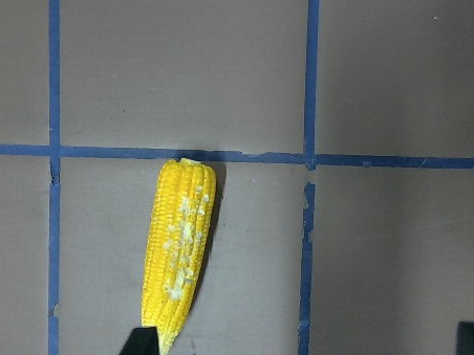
Is the corn at pixel (187, 183) positioned to the left or right of the gripper in this frame?
left
How far is the corn at pixel (187, 183) from the tool's pointing line, up or down, in the wrist camera image? Use centimetres. Count up as positive.
1.3
Along the direction of approach, how far does the corn at pixel (187, 183) lie ahead of the tips? Use centimetres.
25.0
